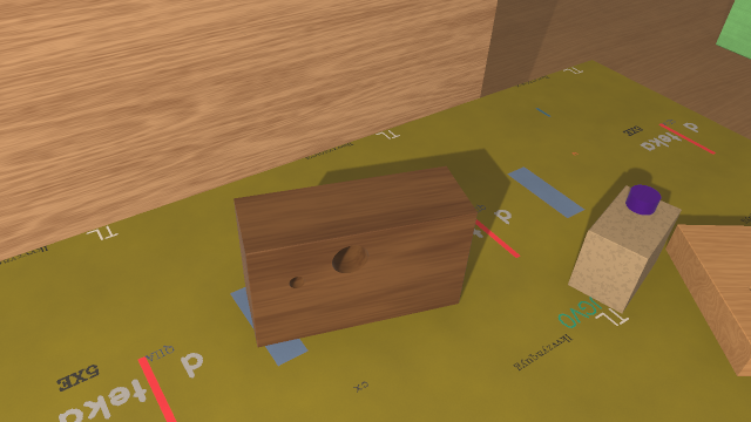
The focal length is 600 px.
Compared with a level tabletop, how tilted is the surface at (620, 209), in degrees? 1°
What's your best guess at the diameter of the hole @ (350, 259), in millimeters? 21 mm
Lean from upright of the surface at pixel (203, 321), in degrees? 90°
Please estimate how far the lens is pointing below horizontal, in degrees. 40°
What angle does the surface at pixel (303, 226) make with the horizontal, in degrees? 0°
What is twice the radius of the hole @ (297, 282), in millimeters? 9 mm
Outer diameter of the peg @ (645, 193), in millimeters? 19 mm
